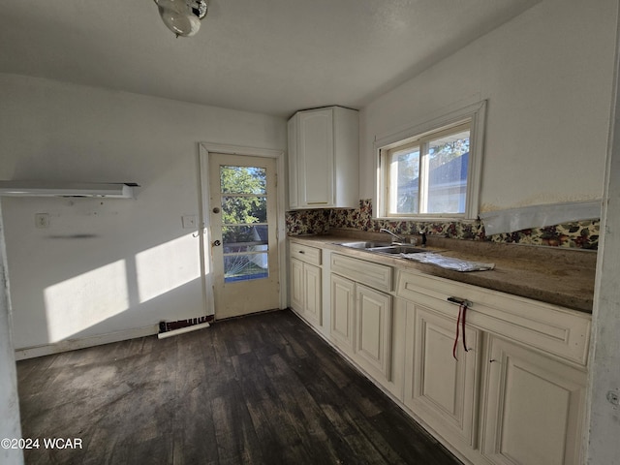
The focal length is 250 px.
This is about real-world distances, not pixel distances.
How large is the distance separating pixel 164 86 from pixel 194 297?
1.99m

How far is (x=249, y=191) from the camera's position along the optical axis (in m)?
2.84

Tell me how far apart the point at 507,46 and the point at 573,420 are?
1.83m

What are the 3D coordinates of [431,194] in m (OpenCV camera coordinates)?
(0.99, -0.31, 2.07)

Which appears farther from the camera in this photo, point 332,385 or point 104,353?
point 104,353

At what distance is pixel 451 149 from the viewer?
6.19ft

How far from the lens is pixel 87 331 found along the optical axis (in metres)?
2.26

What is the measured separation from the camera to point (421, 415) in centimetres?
139

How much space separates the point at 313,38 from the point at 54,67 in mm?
1923

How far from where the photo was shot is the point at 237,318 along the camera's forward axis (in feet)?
9.32

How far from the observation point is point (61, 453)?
129cm

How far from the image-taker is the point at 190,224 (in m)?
2.57

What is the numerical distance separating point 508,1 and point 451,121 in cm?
62

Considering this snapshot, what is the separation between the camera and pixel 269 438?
135cm

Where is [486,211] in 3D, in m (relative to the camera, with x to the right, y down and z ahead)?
(1.12, -0.13, 1.61)

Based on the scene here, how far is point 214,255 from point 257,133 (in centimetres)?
141

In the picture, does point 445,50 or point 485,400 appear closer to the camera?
point 485,400

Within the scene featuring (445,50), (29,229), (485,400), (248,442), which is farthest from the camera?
(29,229)

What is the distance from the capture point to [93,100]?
217cm

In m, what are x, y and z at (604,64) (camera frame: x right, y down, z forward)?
(1.32, -0.75, 1.14)

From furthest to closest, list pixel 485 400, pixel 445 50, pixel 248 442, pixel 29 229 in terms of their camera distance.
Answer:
1. pixel 29 229
2. pixel 445 50
3. pixel 248 442
4. pixel 485 400

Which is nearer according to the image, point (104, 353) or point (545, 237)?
point (545, 237)

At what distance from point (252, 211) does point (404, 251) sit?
170cm
